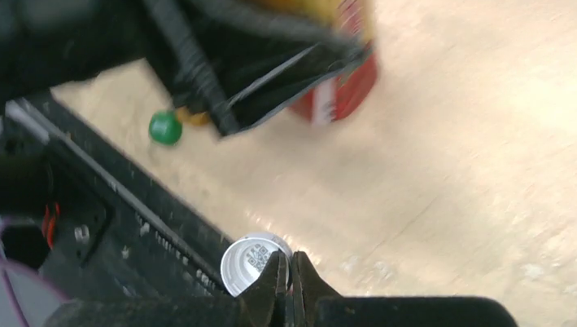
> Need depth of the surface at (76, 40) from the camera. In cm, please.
14.8cm.
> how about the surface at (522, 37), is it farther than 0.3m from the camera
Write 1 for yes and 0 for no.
0
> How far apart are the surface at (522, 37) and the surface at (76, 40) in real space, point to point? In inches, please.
9.7in.
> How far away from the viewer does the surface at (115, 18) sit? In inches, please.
5.7in.
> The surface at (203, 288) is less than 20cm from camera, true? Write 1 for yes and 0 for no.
0
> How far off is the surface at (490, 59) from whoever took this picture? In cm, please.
22.6cm.
